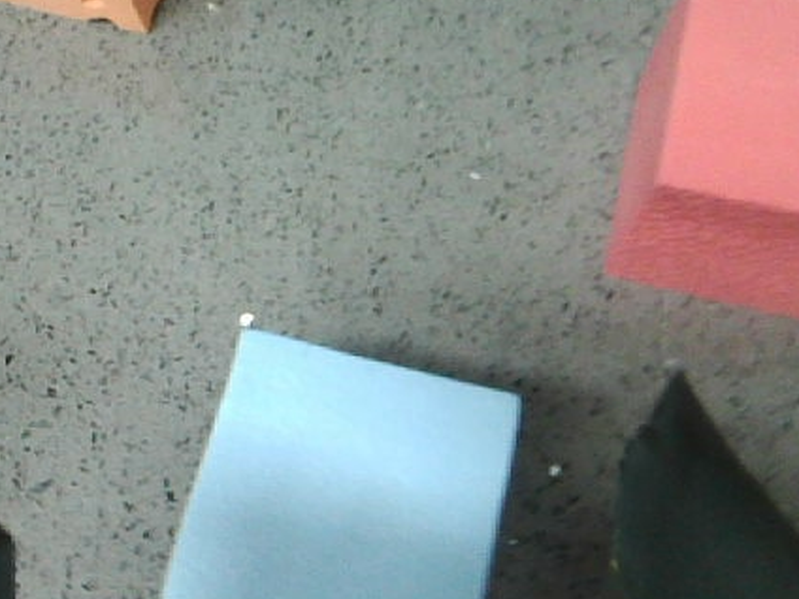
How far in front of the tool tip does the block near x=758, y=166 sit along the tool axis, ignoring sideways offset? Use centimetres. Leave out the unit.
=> 8.8
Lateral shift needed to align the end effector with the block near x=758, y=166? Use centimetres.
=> 9.2 right
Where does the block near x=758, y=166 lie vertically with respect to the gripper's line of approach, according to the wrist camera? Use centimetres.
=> 2.3 up
